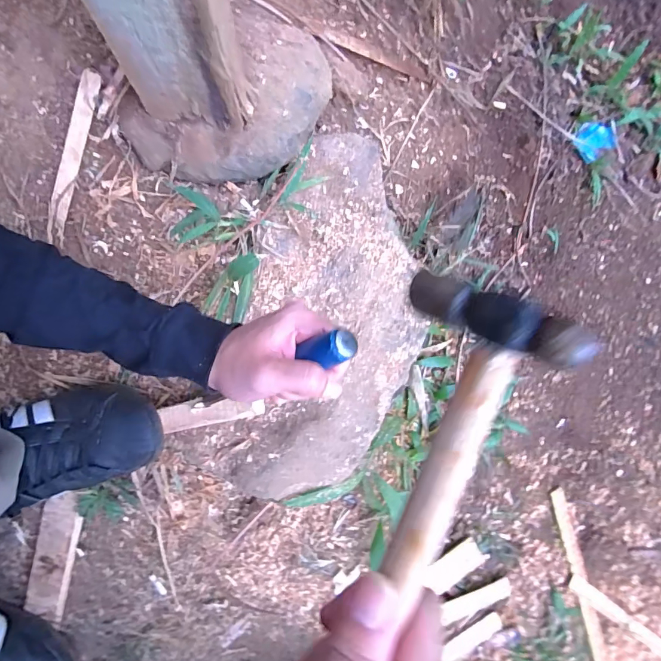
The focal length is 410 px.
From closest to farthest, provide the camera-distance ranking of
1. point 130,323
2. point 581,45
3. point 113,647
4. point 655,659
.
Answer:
1. point 130,323
2. point 113,647
3. point 581,45
4. point 655,659

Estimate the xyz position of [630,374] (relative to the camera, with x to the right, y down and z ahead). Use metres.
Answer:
(0.574, 0.084, 0.787)

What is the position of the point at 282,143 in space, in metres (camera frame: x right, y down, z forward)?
(-0.052, -0.204, 0.450)

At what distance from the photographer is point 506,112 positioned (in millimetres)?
661

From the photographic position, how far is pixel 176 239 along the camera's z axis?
48.8 cm

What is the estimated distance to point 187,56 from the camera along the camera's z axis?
34.3 centimetres

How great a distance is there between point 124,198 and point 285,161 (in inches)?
7.47

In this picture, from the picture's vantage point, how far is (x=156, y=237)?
48.7cm

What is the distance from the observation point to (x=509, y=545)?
27.09 inches

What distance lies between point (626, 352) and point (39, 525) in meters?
0.973

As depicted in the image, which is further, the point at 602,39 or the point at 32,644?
the point at 602,39

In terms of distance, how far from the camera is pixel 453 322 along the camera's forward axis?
14.7 centimetres

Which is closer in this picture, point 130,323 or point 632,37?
point 130,323

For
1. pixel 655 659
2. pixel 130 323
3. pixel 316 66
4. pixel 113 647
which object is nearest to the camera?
pixel 130 323

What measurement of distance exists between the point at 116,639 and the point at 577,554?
74.4 centimetres

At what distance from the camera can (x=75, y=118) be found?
0.447 m

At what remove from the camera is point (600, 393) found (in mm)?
770

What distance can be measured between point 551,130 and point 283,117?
505 millimetres

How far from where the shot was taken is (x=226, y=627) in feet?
1.875

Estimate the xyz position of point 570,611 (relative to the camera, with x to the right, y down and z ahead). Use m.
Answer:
(0.419, 0.490, 0.719)

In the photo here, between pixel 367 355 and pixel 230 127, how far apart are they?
0.284 m

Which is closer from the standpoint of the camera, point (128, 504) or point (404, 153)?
point (128, 504)

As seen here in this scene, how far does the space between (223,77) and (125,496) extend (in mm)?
457
